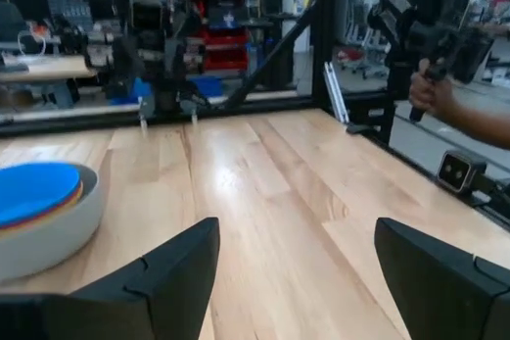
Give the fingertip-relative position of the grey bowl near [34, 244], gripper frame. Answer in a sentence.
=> Getting the fingertips onto the grey bowl near [34, 244] requires moving 22.7 centimeters to the left, 9.8 centimeters down and 15.2 centimeters forward.
